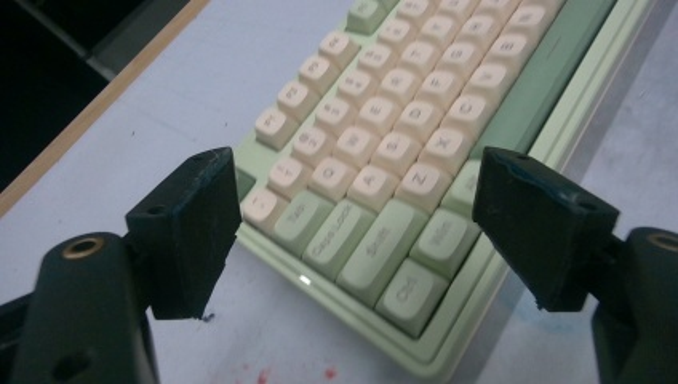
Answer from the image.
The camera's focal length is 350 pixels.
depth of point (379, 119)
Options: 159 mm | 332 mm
159 mm
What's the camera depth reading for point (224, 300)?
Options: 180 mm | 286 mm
180 mm
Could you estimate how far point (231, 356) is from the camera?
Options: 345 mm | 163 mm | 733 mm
163 mm
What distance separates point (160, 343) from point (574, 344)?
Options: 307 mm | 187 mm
187 mm
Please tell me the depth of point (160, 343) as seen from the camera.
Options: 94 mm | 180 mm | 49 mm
180 mm
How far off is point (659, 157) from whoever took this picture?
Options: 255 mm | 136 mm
136 mm
